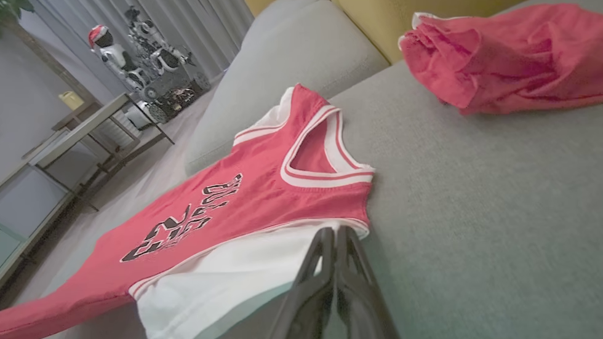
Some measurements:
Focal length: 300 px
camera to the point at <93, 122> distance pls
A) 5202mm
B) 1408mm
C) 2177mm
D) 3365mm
C) 2177mm
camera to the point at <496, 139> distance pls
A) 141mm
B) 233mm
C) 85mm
B) 233mm
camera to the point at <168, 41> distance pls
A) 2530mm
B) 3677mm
B) 3677mm
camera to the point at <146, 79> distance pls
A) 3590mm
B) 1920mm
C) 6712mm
A) 3590mm
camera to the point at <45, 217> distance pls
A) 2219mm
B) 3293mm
A) 2219mm
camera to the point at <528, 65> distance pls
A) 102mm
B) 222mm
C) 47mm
B) 222mm
